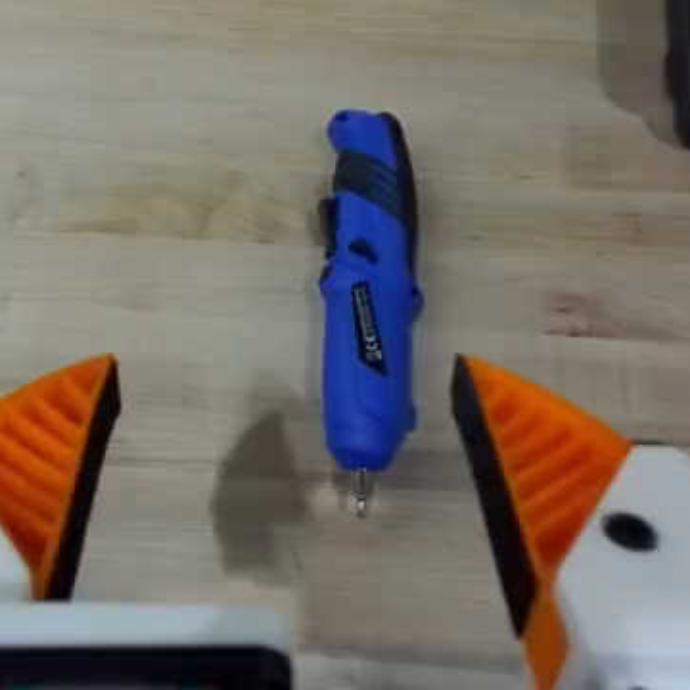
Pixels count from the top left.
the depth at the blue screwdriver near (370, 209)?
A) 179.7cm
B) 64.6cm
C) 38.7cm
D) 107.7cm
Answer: C) 38.7cm
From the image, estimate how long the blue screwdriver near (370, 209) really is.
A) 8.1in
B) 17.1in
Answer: A) 8.1in
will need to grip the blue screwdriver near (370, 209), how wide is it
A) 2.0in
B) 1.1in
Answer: A) 2.0in
